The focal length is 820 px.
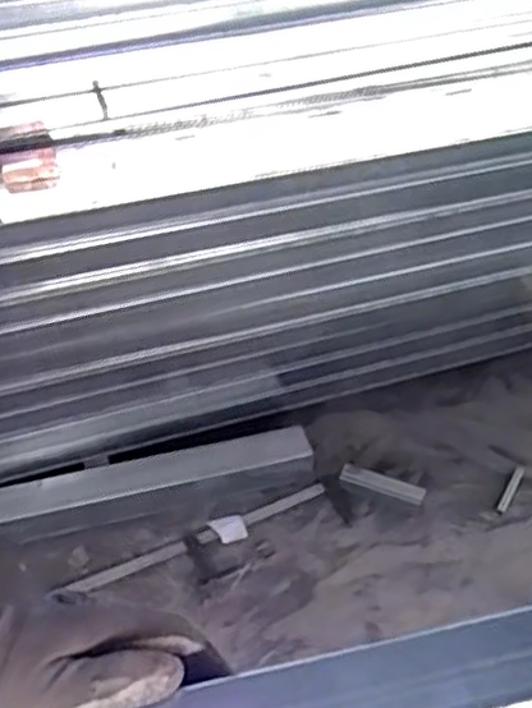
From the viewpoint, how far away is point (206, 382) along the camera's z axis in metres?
1.627

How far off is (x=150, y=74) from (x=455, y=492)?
102.8 cm

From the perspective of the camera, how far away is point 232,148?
1.559m

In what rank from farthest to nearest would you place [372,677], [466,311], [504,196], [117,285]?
[466,311]
[504,196]
[117,285]
[372,677]

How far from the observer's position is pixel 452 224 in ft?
5.121

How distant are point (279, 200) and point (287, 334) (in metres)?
0.317

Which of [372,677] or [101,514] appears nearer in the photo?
[372,677]

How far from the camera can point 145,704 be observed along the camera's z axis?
0.408 metres

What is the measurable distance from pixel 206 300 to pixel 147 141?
1.014 ft

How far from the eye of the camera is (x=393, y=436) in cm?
181.5

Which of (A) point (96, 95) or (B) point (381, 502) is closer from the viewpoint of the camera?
(A) point (96, 95)

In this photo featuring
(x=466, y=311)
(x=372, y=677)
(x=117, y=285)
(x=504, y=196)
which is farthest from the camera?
(x=466, y=311)

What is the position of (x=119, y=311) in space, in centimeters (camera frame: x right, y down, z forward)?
(-25.8, -7.5, 144.0)

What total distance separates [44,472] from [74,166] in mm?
597

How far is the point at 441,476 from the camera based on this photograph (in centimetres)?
175.1

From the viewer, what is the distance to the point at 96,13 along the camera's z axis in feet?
5.007

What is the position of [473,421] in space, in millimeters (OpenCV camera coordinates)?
(461, 149, 1836)

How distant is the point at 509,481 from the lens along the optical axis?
170.9 centimetres

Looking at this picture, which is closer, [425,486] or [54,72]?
[54,72]

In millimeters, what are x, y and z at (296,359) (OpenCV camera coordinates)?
(61, 12, 1684)

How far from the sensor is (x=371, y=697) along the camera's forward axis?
41.9cm

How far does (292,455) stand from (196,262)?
0.467 meters

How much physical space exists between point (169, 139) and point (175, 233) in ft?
0.753
